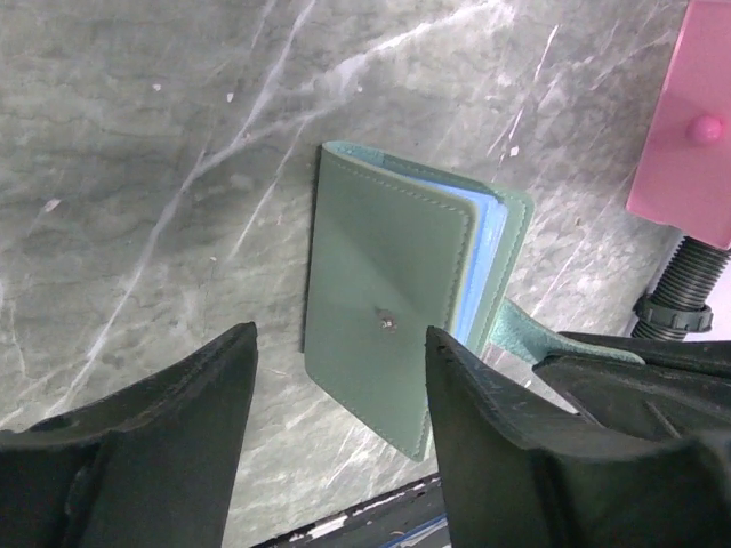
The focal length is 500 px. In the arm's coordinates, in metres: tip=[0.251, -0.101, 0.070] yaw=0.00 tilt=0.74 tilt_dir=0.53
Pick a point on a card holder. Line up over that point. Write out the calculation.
Card holder: at (402, 214)
Where the gripper would land: (246, 257)
Offset right in the image ≈ 0.035 m
Offset up in the image ≈ 0.026 m
Image right, in the arm's axes = (cos(yaw), sin(yaw)) = (cos(0.00), sin(0.00)) = (1.000, 0.000)
Image up, in the arm's axes = (-sin(yaw), cos(yaw)) = (0.000, 1.000)
Move = offset right × image right + offset up × image up = 0.035 × (1.000, 0.000) + 0.026 × (0.000, 1.000) = (0.035, 0.026) m
New position = tip + move = (0.251, -0.101) + (0.035, 0.026) = (0.286, -0.075) m
Length of the move = √(0.035² + 0.026²) = 0.044 m
Lined up before the move (within 0.02 m)? 0.044 ≥ 0.02, so no
